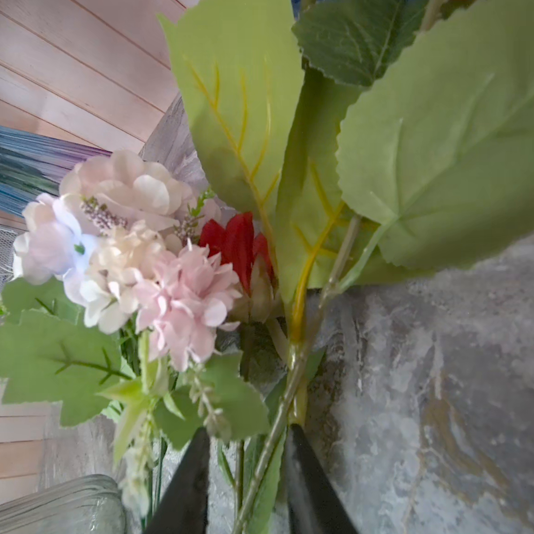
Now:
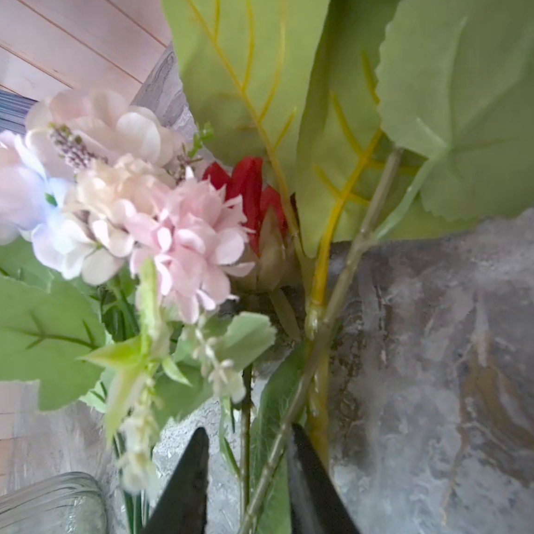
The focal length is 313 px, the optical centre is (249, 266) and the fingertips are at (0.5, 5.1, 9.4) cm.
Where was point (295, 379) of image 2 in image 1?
[277, 406]
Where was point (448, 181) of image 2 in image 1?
[403, 239]
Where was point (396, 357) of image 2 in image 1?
[370, 386]
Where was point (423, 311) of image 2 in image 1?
[392, 346]
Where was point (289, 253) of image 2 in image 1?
[276, 293]
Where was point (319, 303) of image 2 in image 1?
[297, 339]
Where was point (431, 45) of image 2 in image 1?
[378, 137]
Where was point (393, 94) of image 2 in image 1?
[349, 173]
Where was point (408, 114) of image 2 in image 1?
[363, 188]
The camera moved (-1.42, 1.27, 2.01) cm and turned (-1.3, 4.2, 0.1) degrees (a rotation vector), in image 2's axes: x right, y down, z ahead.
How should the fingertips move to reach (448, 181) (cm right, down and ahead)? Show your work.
Same point in image 1: (403, 239)
Lens distortion: small
With the camera's turn undone = (403, 239) rotated by (1.3, -4.2, -0.1) degrees = (376, 233)
Disparity in x = 376 - 448 = -72 px
Pixels from centre = 376 - 249 = 127 px
Depth = (focal length × move right - pixels from centre × move ahead) / disparity = (313 × (-1.42) - 127 × 2.01) / (-72) = (-444.46 - 255.27) / (-72) = -699.73 / (-72) = 9.7 cm
Right of the camera ≈ 6.2 cm
Down from the camera ≈ -2.4 cm
From the fingertips = (right, down, depth) - fingertips = (6.2, -2.4, 9.7) - (0.5, 5.1, 9.4) = (5.7, -7.5, 0.3) cm
Between the fingers? no
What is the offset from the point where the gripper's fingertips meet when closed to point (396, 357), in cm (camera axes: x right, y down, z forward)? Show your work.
Same point in image 1: (370, 386)
Lens distortion: small
With the camera's turn undone = (370, 386) rotated by (1.3, -4.2, -0.1) degrees = (344, 375)
Disparity in x = 344 - 396 = -52 px
Pixels from centre = 344 - 249 = 95 px
Depth = (focal length × move right - pixels from centre × move ahead) / disparity = (313 × (-1.42) - 95 × 2.01) / (-52) = (-444.46 - 190.95) / (-52) = -635.41 / (-52) = 12.2 cm
Right of the camera ≈ 5.8 cm
Down from the camera ≈ 3.4 cm
From the fingertips = (right, down, depth) - fingertips = (5.8, 3.4, 12.2) - (0.5, 5.1, 9.4) = (5.3, -1.7, 2.8) cm
Between the fingers? no
